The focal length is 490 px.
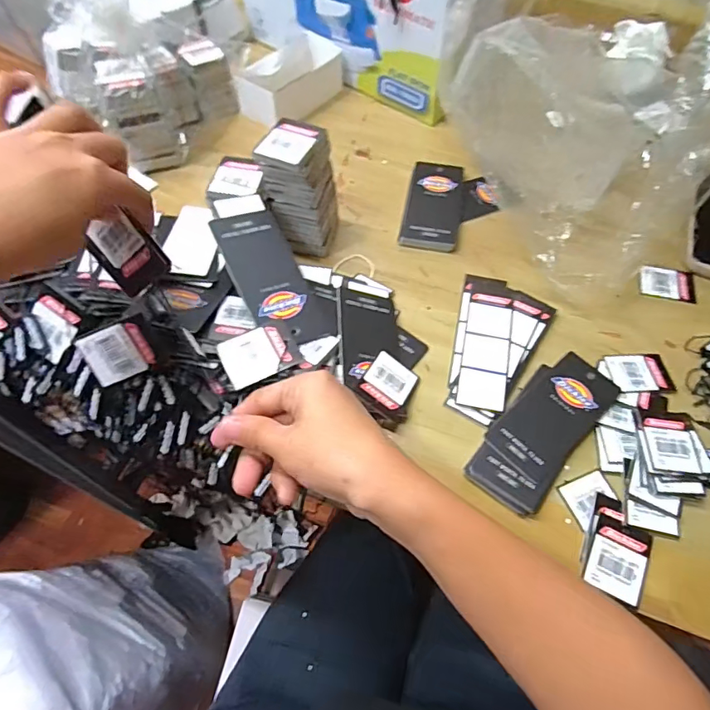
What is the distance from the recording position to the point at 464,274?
0.43 meters

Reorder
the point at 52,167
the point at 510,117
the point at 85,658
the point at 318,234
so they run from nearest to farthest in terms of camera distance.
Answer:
the point at 52,167 → the point at 318,234 → the point at 510,117 → the point at 85,658

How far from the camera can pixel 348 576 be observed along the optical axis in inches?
19.10

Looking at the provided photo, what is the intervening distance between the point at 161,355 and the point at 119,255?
2.66 inches

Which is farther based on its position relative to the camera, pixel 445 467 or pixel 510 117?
pixel 510 117

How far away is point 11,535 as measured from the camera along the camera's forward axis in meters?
1.17

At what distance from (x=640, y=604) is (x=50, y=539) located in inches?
50.30

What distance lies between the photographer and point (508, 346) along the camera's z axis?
1.255 feet

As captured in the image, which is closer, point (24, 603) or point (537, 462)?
point (537, 462)

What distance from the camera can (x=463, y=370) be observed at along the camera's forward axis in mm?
372

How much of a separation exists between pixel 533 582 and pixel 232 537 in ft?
3.40

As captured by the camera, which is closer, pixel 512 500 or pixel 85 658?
pixel 512 500

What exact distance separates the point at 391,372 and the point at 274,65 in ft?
1.31

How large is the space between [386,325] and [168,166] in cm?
28.2

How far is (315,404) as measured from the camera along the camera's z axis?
250 millimetres

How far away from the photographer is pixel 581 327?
403mm

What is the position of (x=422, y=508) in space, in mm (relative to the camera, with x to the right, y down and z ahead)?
(32, 72, 222)

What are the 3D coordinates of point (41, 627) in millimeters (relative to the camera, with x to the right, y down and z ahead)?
(-435, 382, 687)

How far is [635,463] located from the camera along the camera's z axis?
1.071 ft

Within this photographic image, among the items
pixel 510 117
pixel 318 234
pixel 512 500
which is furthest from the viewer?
pixel 510 117

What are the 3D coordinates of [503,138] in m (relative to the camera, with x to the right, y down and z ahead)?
(0.153, -0.218, 0.509)

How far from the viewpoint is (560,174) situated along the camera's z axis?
1.654 feet

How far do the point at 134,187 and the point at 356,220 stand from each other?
0.23m
